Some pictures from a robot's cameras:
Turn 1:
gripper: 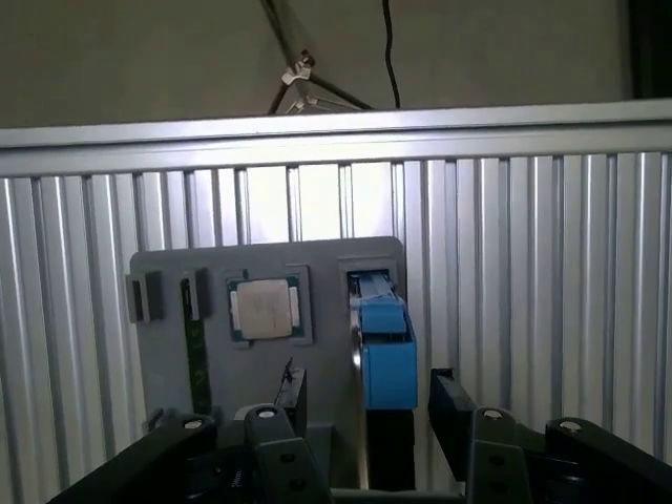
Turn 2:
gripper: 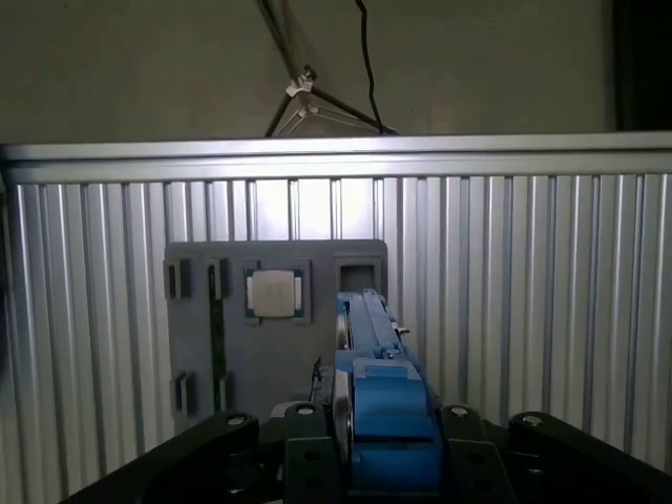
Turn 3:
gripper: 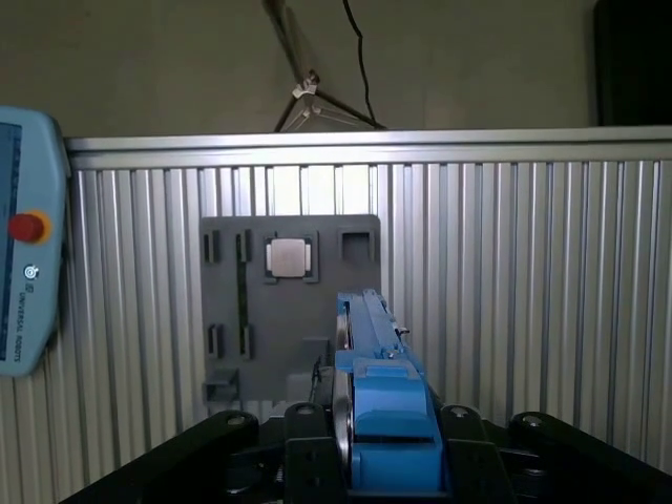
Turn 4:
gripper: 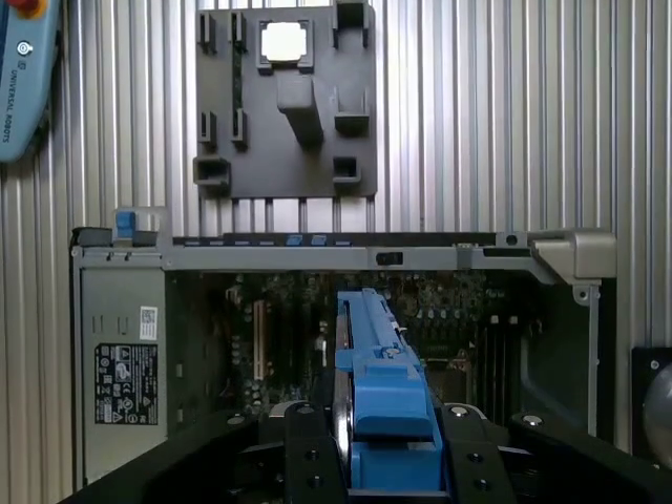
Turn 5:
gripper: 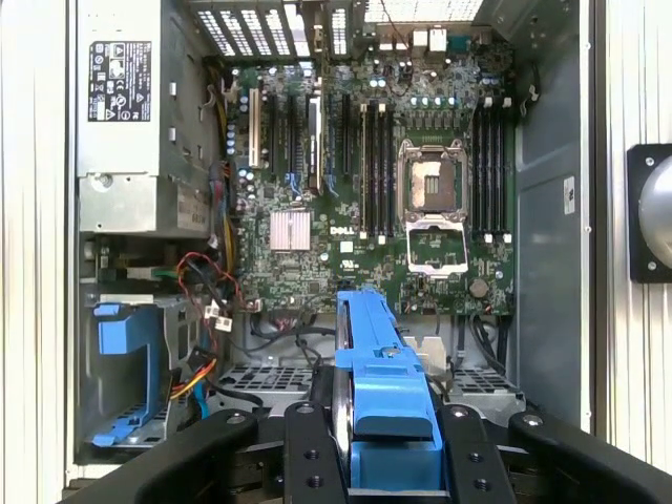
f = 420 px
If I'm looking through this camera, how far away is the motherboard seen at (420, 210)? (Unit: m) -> approximately 0.467 m
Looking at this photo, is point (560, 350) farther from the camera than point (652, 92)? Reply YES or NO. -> NO
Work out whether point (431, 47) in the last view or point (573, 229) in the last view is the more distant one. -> point (431, 47) in the last view
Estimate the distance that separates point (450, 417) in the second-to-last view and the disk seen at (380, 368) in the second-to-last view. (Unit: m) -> approximately 0.023 m
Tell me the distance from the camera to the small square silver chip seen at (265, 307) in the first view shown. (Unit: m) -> approximately 0.298 m
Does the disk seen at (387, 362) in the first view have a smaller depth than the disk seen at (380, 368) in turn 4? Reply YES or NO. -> NO
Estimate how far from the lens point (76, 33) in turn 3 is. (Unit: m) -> approximately 1.278 m
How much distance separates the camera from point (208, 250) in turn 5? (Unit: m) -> approximately 0.463 m
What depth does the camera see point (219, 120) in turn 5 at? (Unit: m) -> approximately 0.465 m
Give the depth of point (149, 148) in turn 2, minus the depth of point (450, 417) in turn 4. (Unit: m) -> 0.273 m
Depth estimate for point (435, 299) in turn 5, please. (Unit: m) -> approximately 0.471 m
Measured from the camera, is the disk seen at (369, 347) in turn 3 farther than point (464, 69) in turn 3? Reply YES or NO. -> NO
